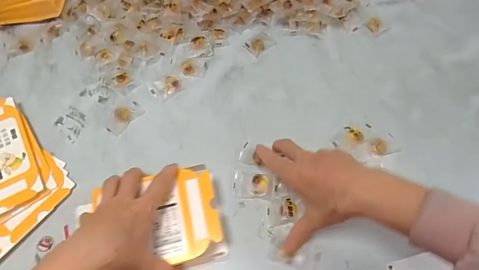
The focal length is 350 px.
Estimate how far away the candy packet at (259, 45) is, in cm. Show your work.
Opposite edges: (248, 51), (269, 36)
Real span ≈ 3.9 cm
Span in the image = √((269 - 248)² + (51 - 36)²) = 26 px
Distance = focal length × real span / span in the image = 350 × 3.9 / 26 = 52.5 cm
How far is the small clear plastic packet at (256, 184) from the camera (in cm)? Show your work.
Opposite edges: (232, 185), (274, 185)
Real span ≈ 5.1 cm
Span in the image = 274 - 232 = 42 px
Distance = focal length × real span / span in the image = 350 × 5.1 / 42 = 42.5 cm
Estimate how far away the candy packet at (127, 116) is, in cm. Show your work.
Opposite edges: (106, 129), (137, 102)
Real span ≈ 5.7 cm
Span in the image = √((137 - 106)² + (129 - 102)²) = 41 px
Distance = focal length × real span / span in the image = 350 × 5.7 / 41 = 48.7 cm
